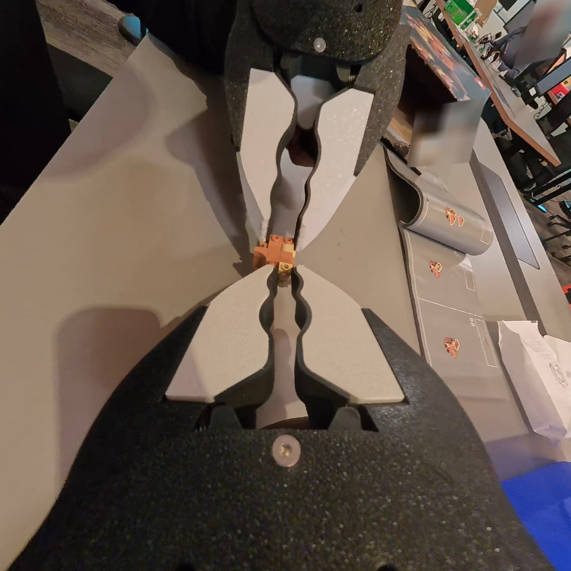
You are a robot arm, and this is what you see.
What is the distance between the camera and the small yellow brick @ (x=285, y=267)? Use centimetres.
14.1 centimeters
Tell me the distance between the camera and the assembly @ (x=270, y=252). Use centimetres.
14.8 centimeters
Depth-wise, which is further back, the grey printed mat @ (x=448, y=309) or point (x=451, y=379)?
the grey printed mat @ (x=448, y=309)
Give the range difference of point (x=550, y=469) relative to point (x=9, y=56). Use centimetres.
7.4 centimeters
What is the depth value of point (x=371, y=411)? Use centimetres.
6.1 centimeters
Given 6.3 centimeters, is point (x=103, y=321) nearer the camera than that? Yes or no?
no
